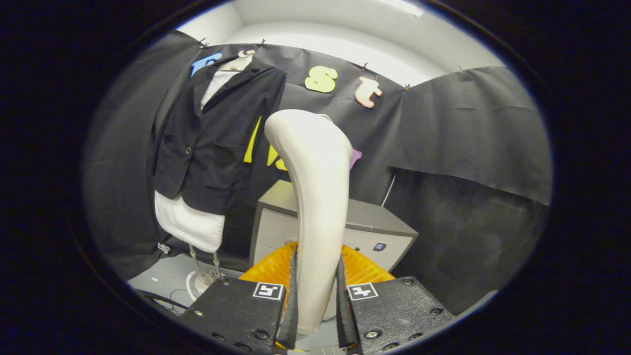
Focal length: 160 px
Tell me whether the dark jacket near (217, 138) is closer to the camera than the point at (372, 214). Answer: Yep
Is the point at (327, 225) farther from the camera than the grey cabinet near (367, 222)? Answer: Nope
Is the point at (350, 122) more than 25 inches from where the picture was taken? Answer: Yep
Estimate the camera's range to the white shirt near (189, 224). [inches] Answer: Approximately 14.4 inches
